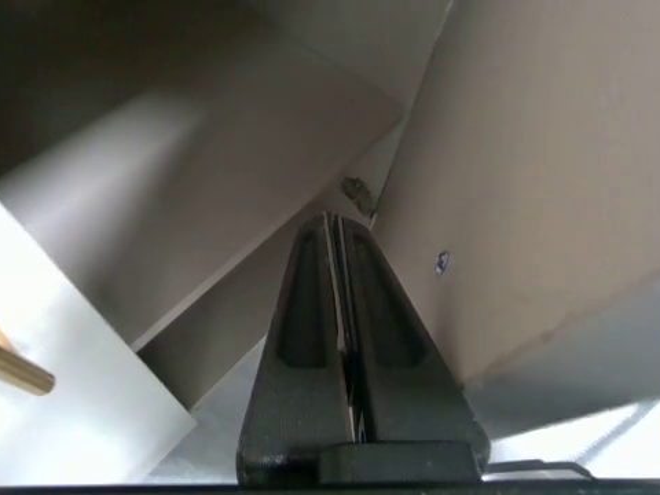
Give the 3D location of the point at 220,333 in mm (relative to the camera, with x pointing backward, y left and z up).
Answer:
(-655, 163, -127)

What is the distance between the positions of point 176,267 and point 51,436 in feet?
0.534

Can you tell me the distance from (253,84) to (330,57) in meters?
0.100

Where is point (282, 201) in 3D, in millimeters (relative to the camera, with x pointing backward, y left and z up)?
(-449, 48, 47)

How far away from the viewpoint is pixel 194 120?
481mm

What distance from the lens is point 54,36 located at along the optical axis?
0.510 meters

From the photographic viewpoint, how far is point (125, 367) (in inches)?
13.36

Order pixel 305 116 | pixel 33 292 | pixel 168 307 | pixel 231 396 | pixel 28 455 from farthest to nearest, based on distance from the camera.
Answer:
pixel 231 396, pixel 305 116, pixel 168 307, pixel 28 455, pixel 33 292

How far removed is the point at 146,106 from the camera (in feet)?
1.581

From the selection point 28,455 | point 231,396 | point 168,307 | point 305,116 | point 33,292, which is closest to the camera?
point 33,292

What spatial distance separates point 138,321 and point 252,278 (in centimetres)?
33.2

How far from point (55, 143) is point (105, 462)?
1.080ft

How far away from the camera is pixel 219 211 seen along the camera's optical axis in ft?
1.423

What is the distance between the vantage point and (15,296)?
195 mm

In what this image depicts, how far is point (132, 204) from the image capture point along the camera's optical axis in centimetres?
42.2

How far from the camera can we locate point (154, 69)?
50.9cm

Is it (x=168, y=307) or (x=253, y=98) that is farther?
(x=253, y=98)

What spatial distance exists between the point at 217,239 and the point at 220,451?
1.482ft

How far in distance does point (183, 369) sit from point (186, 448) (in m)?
0.172

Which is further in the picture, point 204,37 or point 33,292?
point 204,37

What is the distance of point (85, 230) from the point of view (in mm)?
401

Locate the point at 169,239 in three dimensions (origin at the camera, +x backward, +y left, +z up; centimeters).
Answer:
(-41.1, 15.1, 0.8)
